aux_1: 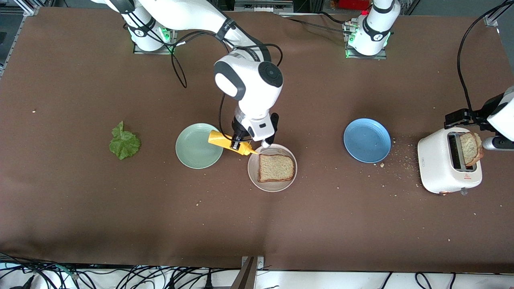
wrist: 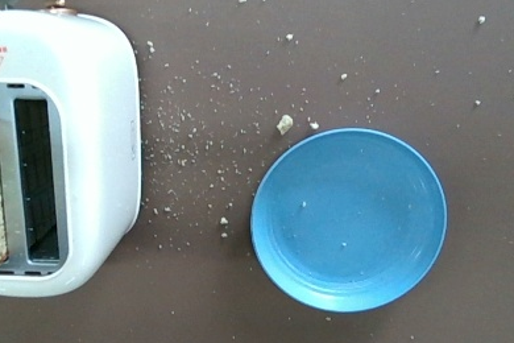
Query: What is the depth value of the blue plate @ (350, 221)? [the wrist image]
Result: ~53.7 centimetres
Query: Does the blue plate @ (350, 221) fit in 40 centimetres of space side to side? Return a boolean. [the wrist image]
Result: true
